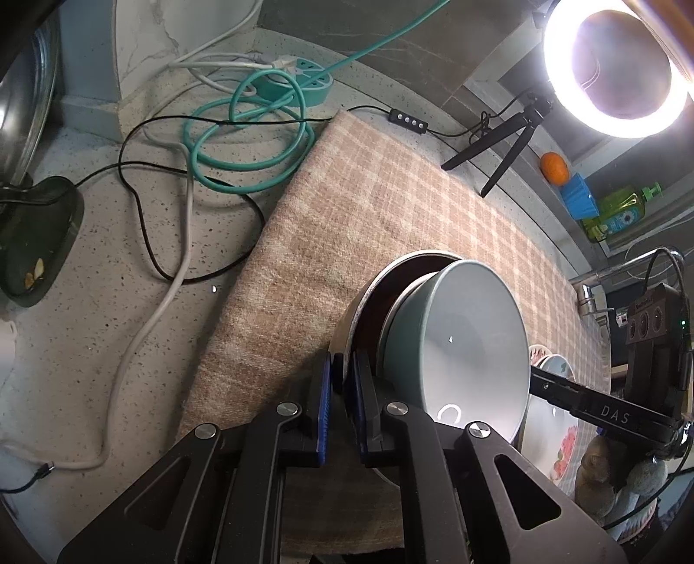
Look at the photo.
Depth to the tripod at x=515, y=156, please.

Approx. 0.304 m

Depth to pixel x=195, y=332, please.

Approx. 0.176 m

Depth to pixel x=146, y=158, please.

Approx. 0.192 m

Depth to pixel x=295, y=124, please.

Approx. 0.279 m

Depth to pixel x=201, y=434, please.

Approx. 0.063 m

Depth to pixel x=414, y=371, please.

Approx. 0.096 m

